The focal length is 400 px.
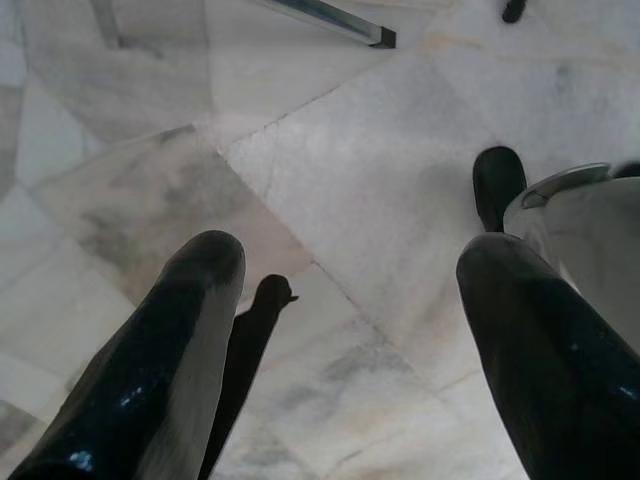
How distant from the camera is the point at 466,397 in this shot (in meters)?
0.65

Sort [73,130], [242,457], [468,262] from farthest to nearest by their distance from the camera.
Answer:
[242,457], [73,130], [468,262]

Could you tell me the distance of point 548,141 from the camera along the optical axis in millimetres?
559

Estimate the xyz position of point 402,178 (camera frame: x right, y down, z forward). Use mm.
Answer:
(116, -90, 593)

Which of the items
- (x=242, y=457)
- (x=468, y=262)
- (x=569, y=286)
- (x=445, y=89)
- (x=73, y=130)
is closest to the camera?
(x=569, y=286)

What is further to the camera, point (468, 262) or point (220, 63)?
point (220, 63)

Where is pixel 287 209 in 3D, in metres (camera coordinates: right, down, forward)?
(-0.055, -0.047, 0.621)

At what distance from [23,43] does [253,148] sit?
393 mm

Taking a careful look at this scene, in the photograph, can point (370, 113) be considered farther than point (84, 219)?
No

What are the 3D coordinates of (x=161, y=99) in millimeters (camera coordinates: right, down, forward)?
(-244, -212, 605)

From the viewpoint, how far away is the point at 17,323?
0.74 meters

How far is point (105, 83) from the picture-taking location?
1.999ft

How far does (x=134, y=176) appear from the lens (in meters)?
0.64

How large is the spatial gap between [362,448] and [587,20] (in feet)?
2.37

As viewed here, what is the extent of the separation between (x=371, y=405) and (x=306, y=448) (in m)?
0.15

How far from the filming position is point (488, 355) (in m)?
0.09

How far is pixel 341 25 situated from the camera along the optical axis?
0.47 m

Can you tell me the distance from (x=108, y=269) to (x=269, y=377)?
328 millimetres

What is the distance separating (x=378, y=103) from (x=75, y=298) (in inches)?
23.84

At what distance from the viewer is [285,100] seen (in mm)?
587

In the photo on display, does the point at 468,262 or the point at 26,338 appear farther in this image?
the point at 26,338

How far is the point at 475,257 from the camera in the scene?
0.10 meters

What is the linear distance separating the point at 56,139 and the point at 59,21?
174 mm
